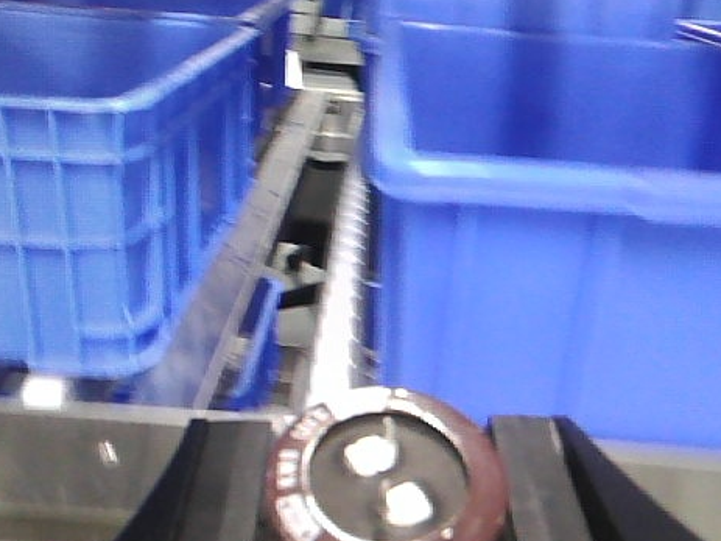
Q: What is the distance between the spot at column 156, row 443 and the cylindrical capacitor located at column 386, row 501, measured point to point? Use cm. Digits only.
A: 33.4
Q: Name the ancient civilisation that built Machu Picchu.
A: the Inca
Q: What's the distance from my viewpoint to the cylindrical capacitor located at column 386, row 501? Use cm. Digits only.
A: 9.0
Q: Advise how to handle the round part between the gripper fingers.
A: grip its sides, avoid the metal contacts
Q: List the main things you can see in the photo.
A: blue bins, metal rails, round dark-topped part, gripper fingers
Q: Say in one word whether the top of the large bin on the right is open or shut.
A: open
